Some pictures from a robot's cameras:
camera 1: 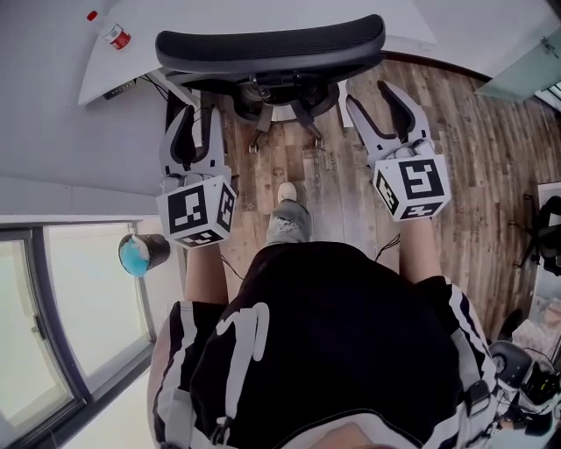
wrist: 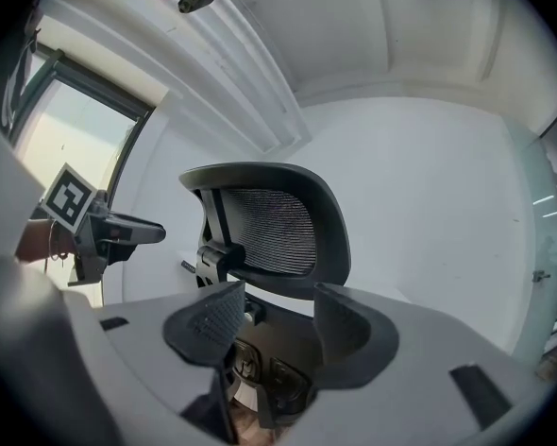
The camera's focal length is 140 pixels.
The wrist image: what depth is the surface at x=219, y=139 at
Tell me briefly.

Roughly 96.9 centimetres from the viewpoint.

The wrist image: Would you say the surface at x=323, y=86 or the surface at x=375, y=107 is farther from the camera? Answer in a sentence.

That would be the surface at x=323, y=86.

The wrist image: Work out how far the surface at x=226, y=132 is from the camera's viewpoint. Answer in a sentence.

It's 100.5 centimetres away.

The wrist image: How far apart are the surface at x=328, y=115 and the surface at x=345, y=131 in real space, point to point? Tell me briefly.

Somewhere around 29.2 centimetres.

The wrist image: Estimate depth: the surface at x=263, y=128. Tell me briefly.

About 114.0 centimetres from the camera.

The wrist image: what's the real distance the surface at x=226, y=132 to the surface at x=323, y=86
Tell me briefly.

Approximately 149.3 centimetres.

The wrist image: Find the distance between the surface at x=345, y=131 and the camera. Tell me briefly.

Close to 100.9 centimetres.

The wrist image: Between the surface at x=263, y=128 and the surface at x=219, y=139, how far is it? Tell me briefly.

Around 42.6 centimetres, point to point.

